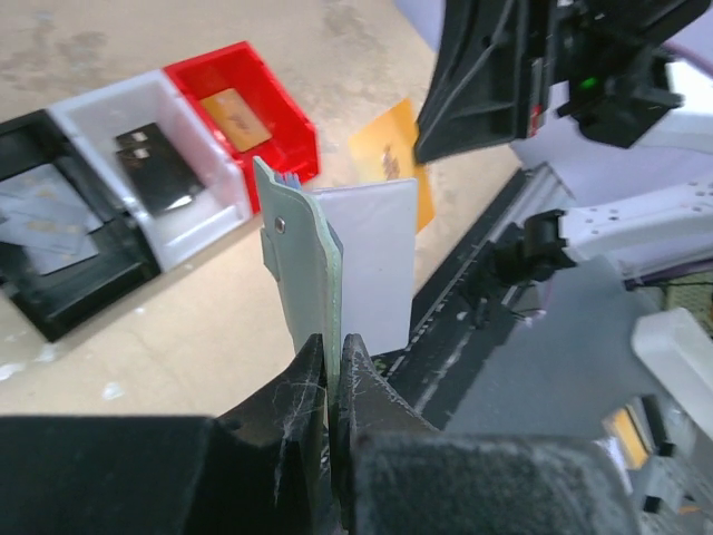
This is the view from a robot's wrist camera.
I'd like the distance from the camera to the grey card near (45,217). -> 0.440 metres.
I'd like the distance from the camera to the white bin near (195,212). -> 0.517 metres.
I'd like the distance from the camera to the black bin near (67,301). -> 0.432 metres.
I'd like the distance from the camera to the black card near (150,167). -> 0.504 metres.
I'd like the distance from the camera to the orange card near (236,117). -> 0.578 metres.
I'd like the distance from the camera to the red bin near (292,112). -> 0.549 metres.
